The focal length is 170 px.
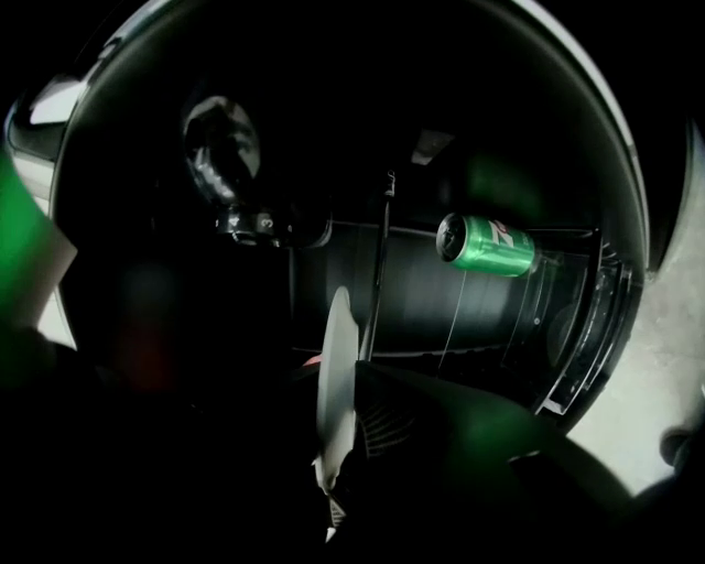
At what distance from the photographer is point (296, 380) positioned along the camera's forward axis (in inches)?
2.78

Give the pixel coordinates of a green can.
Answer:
[485, 243]

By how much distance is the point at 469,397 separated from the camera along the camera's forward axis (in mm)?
52

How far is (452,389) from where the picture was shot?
5.9 cm

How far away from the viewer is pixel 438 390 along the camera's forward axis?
5.9cm

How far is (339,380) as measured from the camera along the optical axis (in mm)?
87

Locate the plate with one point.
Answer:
[334, 354]

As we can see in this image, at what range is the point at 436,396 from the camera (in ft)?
0.179
